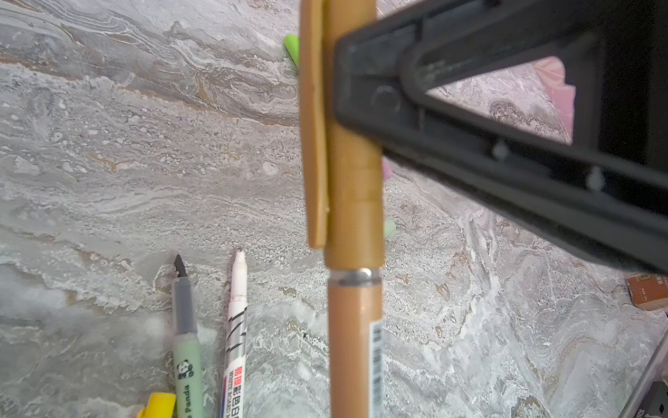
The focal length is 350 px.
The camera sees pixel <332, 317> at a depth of 7.0 cm.
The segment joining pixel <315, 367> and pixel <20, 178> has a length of 17.3 cm.
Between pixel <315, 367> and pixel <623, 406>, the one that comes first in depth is pixel <315, 367>.
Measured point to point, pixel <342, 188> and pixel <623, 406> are 46.7 cm apart.
